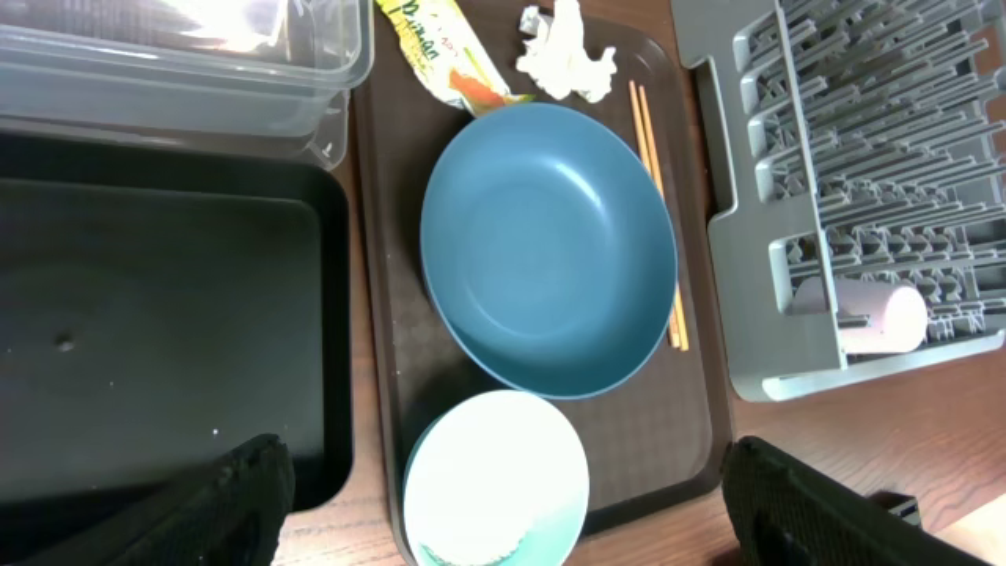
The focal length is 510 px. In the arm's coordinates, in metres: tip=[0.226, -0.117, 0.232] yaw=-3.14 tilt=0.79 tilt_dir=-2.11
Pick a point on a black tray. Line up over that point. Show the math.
Black tray: at (176, 250)
Going straight down, the gripper lands at: (317, 408)
Offset right in the picture ≈ -0.082 m
Offset up in the picture ≈ 0.085 m
Picture right, in the arm's axes = (cos(yaw), sin(yaw)) = (cos(-3.14), sin(-3.14)) = (-1.000, -0.002)
Picture up, in the arm's axes = (-sin(yaw), cos(yaw)) = (0.002, -1.000)
Move = offset right × picture right + offset up × picture up = -0.082 × (-1.000, -0.002) + 0.085 × (0.002, -1.000) = (0.082, -0.085) m
New position = tip + move = (0.226, -0.117) + (0.082, -0.085) = (0.308, -0.202) m
Length of the move = √(0.082² + (-0.085)²) = 0.118 m
Lined up before moving (within 0.02 m)? 0.118 ≥ 0.02, so no
